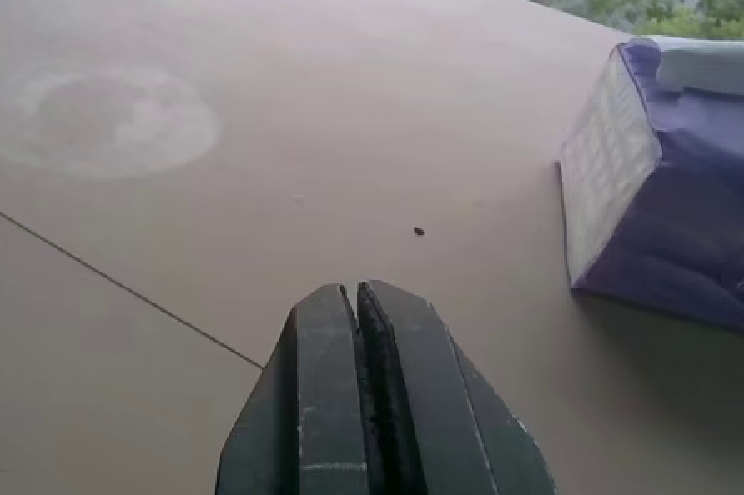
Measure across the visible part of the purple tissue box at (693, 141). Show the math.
Physical size ≈ 11.2 cm
Opposite edges: (693, 40), (693, 320)
Apparent size = 320 - 40 = 280 px
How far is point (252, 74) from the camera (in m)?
0.355
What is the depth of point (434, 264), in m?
0.259
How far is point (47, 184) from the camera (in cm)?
25.8
